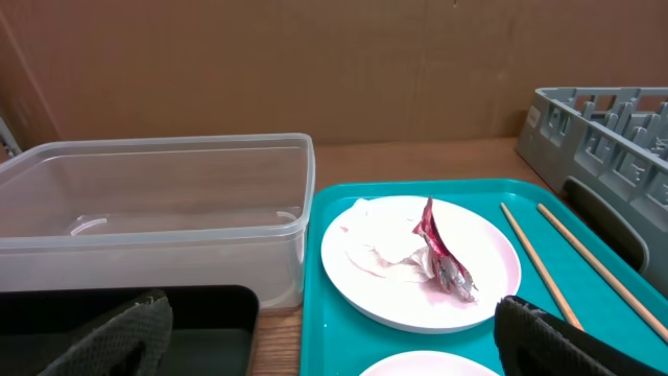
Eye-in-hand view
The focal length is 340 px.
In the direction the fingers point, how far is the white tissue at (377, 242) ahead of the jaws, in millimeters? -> about 231 mm
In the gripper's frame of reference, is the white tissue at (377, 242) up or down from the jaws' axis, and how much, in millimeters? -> down by 139 mm
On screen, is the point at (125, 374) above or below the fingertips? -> below
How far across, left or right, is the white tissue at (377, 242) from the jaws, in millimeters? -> right by 45 mm
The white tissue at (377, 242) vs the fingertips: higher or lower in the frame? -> higher
